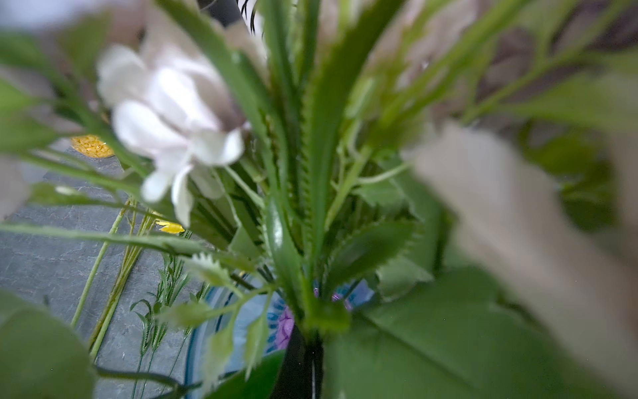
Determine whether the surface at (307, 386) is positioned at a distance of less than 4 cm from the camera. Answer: no
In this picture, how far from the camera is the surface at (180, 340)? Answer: approximately 29.6 cm
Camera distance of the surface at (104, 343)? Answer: approximately 30.5 cm
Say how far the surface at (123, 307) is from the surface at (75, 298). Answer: approximately 8.3 cm
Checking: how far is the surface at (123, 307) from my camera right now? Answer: approximately 32.2 cm
